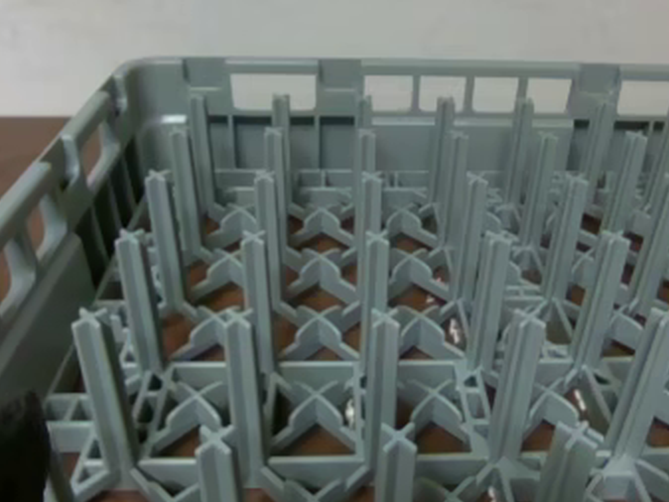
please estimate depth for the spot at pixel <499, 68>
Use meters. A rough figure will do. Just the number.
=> 0.44
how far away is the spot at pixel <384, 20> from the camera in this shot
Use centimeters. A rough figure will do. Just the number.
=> 57
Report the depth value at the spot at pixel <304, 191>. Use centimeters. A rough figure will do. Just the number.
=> 45
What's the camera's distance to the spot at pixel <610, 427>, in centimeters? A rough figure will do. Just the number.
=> 28
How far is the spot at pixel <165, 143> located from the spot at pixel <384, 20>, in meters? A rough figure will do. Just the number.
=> 0.24
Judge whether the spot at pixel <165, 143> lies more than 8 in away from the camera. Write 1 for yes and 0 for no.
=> 1
